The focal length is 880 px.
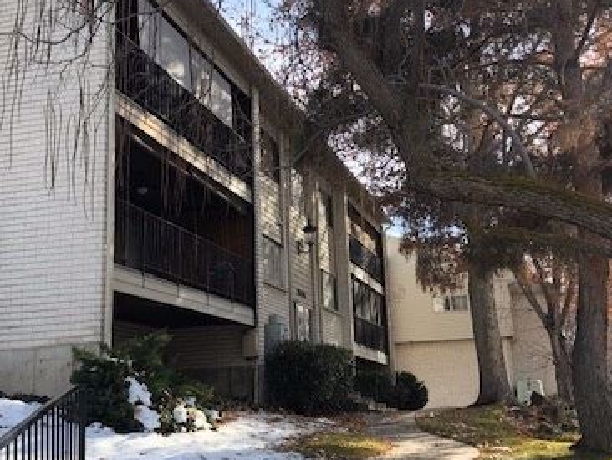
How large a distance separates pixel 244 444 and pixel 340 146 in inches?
200

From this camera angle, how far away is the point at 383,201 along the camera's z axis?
17842mm

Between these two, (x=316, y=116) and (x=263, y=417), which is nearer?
(x=316, y=116)

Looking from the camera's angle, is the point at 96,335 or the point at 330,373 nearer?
the point at 96,335

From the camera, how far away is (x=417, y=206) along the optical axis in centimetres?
1566

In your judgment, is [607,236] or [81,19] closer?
[81,19]

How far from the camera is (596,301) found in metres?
13.8

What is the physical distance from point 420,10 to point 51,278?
713 cm

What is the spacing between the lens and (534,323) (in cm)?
4301

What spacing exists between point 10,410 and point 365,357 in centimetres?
2154

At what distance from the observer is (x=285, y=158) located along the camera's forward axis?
61.2ft

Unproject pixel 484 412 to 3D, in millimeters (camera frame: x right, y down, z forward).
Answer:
(4115, 4209, 20525)

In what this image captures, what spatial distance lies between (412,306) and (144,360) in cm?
3203

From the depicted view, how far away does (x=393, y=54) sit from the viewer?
31.3ft

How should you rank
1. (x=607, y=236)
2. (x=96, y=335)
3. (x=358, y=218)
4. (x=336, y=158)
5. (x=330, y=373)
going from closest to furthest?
(x=607, y=236)
(x=96, y=335)
(x=336, y=158)
(x=330, y=373)
(x=358, y=218)

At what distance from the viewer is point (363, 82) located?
8098mm

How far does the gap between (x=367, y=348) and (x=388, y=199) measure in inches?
623

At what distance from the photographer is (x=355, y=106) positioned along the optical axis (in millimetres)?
12435

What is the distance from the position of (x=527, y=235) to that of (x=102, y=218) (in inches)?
278

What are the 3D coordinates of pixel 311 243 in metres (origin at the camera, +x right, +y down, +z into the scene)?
(0.17, 0.38, 25.46)

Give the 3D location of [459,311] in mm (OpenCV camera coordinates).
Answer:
(7288, 3897, 42163)

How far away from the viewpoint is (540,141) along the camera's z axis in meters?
15.1

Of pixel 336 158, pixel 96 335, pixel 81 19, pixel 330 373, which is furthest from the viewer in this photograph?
pixel 330 373
